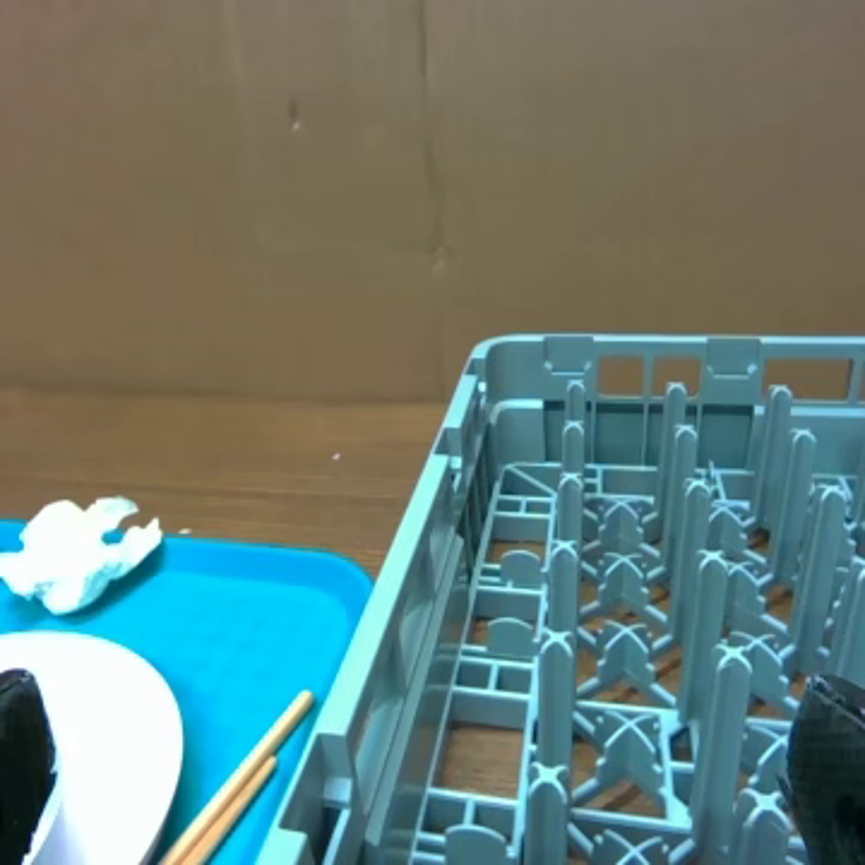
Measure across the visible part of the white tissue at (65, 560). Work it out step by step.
True span ≈ 6.9 cm
Edge pixels: (29, 598), (125, 501)
Span in the image = √((125 − 29)² + (598 − 501)²) = 136 px
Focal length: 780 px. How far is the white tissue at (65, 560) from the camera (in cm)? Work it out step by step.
Depth = focal length × true span / span in the image = 780 × 6.9 / 136 = 39.6 cm
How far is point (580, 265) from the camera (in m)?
0.573
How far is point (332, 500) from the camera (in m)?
0.514
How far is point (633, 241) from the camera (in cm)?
55.6
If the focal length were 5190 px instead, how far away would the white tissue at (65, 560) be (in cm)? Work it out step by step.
Depth = focal length × true span / span in the image = 5190 × 6.9 / 136 = 263.3 cm
